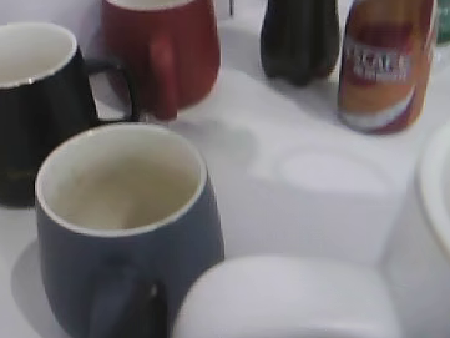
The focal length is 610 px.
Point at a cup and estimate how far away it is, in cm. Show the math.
Position in the image: (160, 23)
Edges: (108, 50), (217, 33)
Span in the image = sqrt((217 - 108)^2 + (50 - 33)^2) = 110 px
Real span ≈ 8.0 cm
Distance from the camera = focal length * real span / span in the image = 610 * 8.0 / 110 = 44.4 cm
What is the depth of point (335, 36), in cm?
46.1
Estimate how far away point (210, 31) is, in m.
0.44
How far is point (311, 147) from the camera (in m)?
0.41
